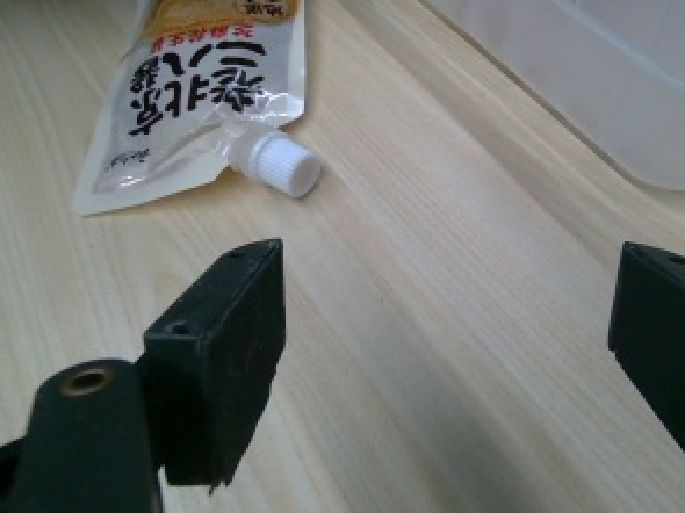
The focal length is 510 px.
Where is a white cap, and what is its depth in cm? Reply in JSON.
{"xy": [275, 161], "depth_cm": 17.5}
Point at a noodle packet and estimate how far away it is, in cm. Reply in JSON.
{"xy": [205, 91], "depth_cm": 20.0}
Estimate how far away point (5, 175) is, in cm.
20.5
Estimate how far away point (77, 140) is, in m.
0.211
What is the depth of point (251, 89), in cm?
20.2
